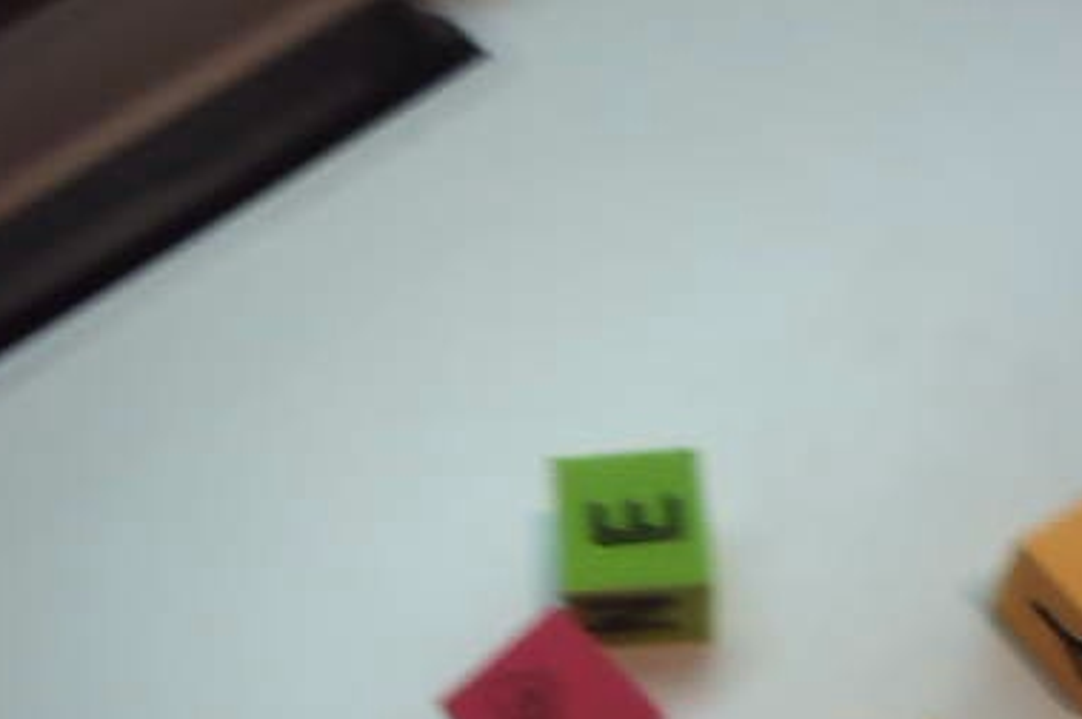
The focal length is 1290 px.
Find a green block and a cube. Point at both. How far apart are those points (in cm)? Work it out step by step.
Green block: at (629, 509), depth: about 43.0 cm
Cube: at (552, 717), depth: about 40.0 cm
Difference in the image plane: about 7.0 cm
Depth difference = 43.0 - 40.0 = 3.0 cm
Distance = sqrt(difference in the image plane^2 + depth difference^2) = sqrt(7.0^2 + 3.0^2) = 7.6 cm
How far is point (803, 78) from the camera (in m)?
0.569
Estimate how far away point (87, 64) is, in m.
0.583
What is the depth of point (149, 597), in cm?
49.2
